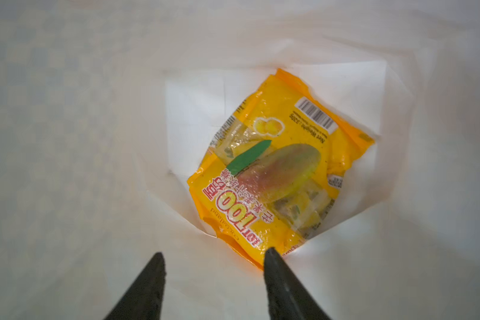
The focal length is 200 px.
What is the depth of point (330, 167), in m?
0.209
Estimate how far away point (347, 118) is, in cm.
22.0
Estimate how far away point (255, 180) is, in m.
0.215
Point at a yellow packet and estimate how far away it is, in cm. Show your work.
Pixel: (265, 183)
Edge pixels: (220, 238), (326, 109)
Span in pixels = sqrt((326 - 220)^2 + (238 - 109)^2) = 167 px
Physical span ≈ 17.9 cm
Distance from the camera = focal length * physical span / span in pixels = 200 * 17.9 / 167 = 21.4 cm
